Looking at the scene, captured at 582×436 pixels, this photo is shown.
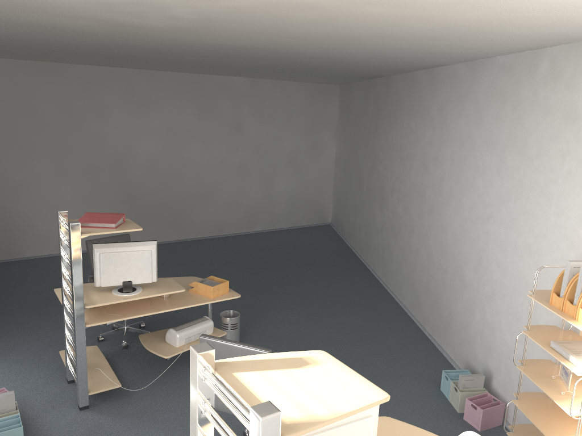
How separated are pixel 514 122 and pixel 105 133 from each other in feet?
20.7

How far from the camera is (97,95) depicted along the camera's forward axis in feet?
26.1

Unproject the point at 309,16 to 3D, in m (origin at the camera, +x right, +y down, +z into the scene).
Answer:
(0.10, -1.15, 2.86)

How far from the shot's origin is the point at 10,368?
469cm

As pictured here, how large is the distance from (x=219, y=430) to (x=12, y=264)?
22.7ft

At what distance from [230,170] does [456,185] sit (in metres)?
5.27

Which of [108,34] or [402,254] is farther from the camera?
[402,254]

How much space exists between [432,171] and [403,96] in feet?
4.85

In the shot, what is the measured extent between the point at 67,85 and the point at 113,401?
532 cm

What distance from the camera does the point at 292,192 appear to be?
10.4 meters

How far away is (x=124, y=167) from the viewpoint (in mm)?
8427

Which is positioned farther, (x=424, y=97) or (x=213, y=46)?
(x=424, y=97)

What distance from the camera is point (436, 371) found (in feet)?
16.3

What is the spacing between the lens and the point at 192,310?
6169 mm

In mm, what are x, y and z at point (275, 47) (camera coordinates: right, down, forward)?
(-133, -1508, 4465)

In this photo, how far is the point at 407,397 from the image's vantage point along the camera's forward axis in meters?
4.49

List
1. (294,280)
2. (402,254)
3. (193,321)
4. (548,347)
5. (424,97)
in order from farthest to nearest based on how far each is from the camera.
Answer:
(294,280) → (402,254) → (424,97) → (193,321) → (548,347)

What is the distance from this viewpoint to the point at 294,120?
33.2 ft

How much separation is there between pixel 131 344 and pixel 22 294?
2145 mm

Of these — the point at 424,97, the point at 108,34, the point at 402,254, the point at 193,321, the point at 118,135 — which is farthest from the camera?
the point at 118,135

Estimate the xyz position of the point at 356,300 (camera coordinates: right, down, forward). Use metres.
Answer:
(0.87, 1.10, 6.75)

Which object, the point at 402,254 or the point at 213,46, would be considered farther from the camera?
the point at 402,254

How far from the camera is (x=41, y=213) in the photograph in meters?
7.85
